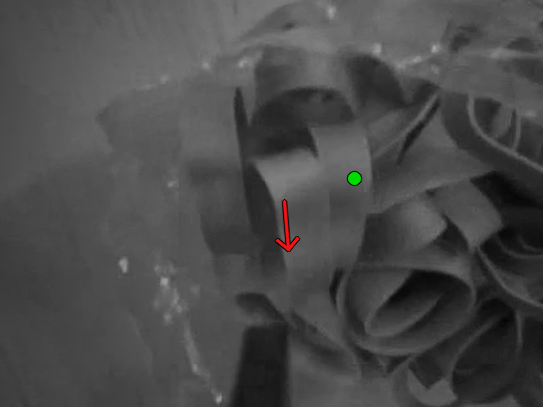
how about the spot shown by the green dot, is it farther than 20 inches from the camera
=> no
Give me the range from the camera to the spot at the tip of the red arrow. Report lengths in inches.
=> The spot at the tip of the red arrow is at a depth of 9.4 inches.
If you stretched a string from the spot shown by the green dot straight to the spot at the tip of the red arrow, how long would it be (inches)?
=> The spot shown by the green dot and the spot at the tip of the red arrow sit about 0.9 inches from each other.
